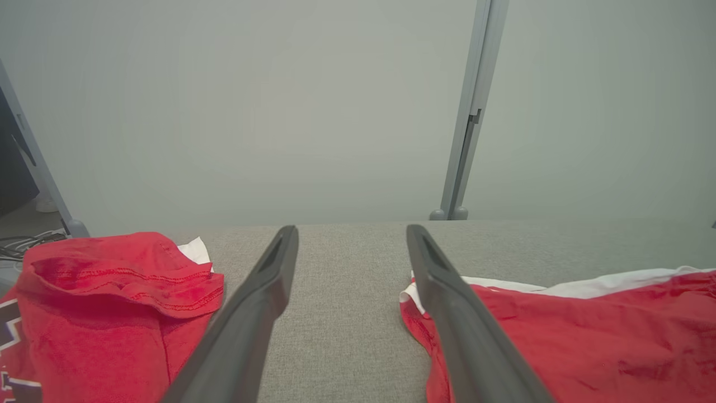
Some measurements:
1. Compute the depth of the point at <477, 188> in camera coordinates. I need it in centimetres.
around 74.8cm
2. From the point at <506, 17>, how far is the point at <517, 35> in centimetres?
around 4.7cm
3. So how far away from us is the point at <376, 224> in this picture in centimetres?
around 43.7cm
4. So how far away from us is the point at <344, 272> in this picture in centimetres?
around 31.9cm
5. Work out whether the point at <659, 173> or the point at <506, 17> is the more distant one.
the point at <659, 173>
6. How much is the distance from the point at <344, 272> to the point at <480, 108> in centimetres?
around 55.4cm
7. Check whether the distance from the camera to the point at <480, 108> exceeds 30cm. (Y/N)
Y
